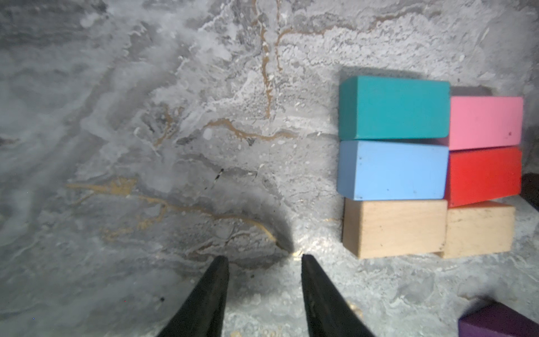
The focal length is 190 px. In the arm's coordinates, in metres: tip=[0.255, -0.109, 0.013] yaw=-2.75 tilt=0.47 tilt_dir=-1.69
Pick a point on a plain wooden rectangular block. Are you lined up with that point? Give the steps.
Plain wooden rectangular block: pixel (399, 227)
Spot straight below the gripper: (262, 258)
Error right in the image ≈ 0.072 m
Error up in the image ≈ 0.015 m
Image right, in the arm's axes = (cos(yaw), sin(yaw)) = (cos(-2.75), sin(-2.75)) = (-0.924, -0.382)
Image up, in the arm's axes = (-sin(yaw), cos(yaw)) = (0.382, -0.924)
Move = error right * image right + error up * image up = 0.072 * (-0.924, -0.382) + 0.015 * (0.382, -0.924) = (-0.061, -0.041) m
Target = tip + move = (0.255, -0.109) + (-0.061, -0.041) = (0.194, -0.150) m
Length of the move = sqrt((-0.061)^2 + (-0.041)^2) = 0.073 m
Lined up (within 0.02 m)? 0.073 >= 0.02, so no
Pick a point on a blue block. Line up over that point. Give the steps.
Blue block: pixel (384, 170)
Spot straight below the gripper: (262, 258)
Error right in the image ≈ 0.060 m
Error up in the image ≈ 0.044 m
Image right, in the arm's axes = (cos(yaw), sin(yaw)) = (cos(-2.75), sin(-2.75)) = (-0.924, -0.382)
Image up, in the arm's axes = (-sin(yaw), cos(yaw)) = (0.382, -0.924)
Move = error right * image right + error up * image up = 0.060 * (-0.924, -0.382) + 0.044 * (0.382, -0.924) = (-0.039, -0.064) m
Target = tip + move = (0.255, -0.109) + (-0.039, -0.064) = (0.216, -0.173) m
Length of the move = sqrt((-0.039)^2 + (-0.064)^2) = 0.075 m
Lined up before moving (within 0.02 m)? 0.075 >= 0.02, so no
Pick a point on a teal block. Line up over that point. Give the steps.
Teal block: pixel (388, 108)
Spot straight below the gripper: (262, 258)
Error right in the image ≈ 0.061 m
Error up in the image ≈ 0.074 m
Image right, in the arm's axes = (cos(yaw), sin(yaw)) = (cos(-2.75), sin(-2.75)) = (-0.924, -0.382)
Image up, in the arm's axes = (-sin(yaw), cos(yaw)) = (0.382, -0.924)
Move = error right * image right + error up * image up = 0.061 * (-0.924, -0.382) + 0.074 * (0.382, -0.924) = (-0.028, -0.092) m
Target = tip + move = (0.255, -0.109) + (-0.028, -0.092) = (0.227, -0.201) m
Length of the move = sqrt((-0.028)^2 + (-0.092)^2) = 0.096 m
Lined up before moving (within 0.02 m)? 0.096 >= 0.02, so no
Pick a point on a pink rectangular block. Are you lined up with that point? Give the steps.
Pink rectangular block: pixel (485, 120)
Spot straight below the gripper: (262, 258)
Error right in the image ≈ 0.131 m
Error up in the image ≈ 0.070 m
Image right, in the arm's axes = (cos(yaw), sin(yaw)) = (cos(-2.75), sin(-2.75)) = (-0.924, -0.382)
Image up, in the arm's axes = (-sin(yaw), cos(yaw)) = (0.382, -0.924)
Move = error right * image right + error up * image up = 0.131 * (-0.924, -0.382) + 0.070 * (0.382, -0.924) = (-0.094, -0.115) m
Target = tip + move = (0.255, -0.109) + (-0.094, -0.115) = (0.161, -0.224) m
Length of the move = sqrt((-0.094)^2 + (-0.115)^2) = 0.149 m
Lined up (within 0.02 m)? 0.149 >= 0.02, so no
